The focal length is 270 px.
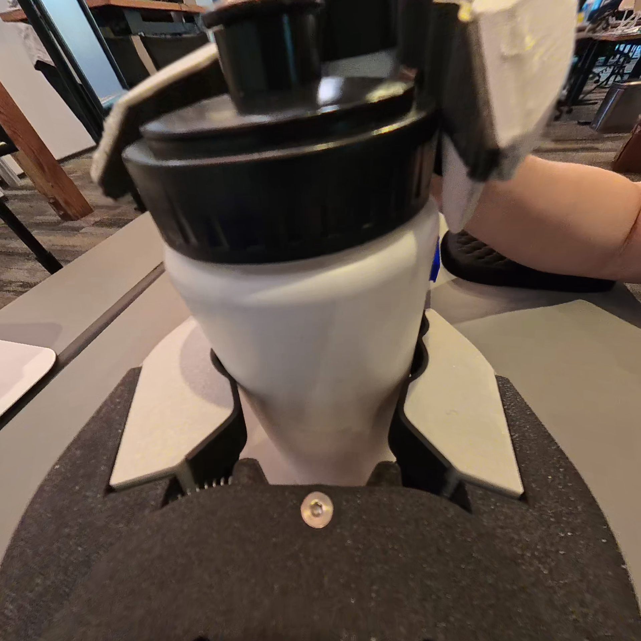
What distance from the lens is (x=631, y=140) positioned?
201.9 centimetres

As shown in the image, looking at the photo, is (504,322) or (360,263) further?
(504,322)

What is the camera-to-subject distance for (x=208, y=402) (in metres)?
0.07

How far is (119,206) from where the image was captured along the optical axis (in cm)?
249.8

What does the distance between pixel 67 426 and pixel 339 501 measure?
0.29 metres

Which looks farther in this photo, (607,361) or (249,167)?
(607,361)

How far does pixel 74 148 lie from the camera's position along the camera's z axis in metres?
3.84

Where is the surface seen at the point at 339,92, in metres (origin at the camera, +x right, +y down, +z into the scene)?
(0.003, -0.038, 0.045)

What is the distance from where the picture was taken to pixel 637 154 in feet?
6.68

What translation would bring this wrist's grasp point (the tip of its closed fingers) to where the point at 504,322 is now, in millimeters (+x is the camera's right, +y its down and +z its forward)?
(193, 10, 136)

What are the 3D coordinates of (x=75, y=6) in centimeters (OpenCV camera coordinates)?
(-55.3, -70.8, 60.7)

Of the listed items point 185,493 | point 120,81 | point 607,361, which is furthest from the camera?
point 120,81

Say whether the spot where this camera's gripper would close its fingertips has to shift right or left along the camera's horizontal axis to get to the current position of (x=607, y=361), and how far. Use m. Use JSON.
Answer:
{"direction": "right", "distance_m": 0.257}

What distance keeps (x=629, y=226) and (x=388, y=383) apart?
1.053ft

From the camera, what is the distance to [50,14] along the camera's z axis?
511mm

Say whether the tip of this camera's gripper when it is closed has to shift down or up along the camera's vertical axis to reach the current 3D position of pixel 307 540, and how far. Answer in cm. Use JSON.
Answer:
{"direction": "down", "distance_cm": 4.5}

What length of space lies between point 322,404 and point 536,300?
33.0cm

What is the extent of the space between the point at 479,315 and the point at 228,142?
310 mm

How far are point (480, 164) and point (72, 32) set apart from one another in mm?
957

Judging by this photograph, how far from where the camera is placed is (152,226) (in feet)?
1.66

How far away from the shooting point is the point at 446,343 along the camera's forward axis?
100 mm

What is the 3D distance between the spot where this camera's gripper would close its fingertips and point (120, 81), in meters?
1.01

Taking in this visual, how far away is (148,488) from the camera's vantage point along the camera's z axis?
0.06 meters

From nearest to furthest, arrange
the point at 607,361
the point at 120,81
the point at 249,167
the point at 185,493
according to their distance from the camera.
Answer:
the point at 249,167 → the point at 185,493 → the point at 607,361 → the point at 120,81

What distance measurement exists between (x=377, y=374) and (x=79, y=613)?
67 mm

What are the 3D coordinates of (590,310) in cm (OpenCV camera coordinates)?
(28.3, -1.1, 28.2)

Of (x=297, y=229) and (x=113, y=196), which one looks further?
(x=113, y=196)
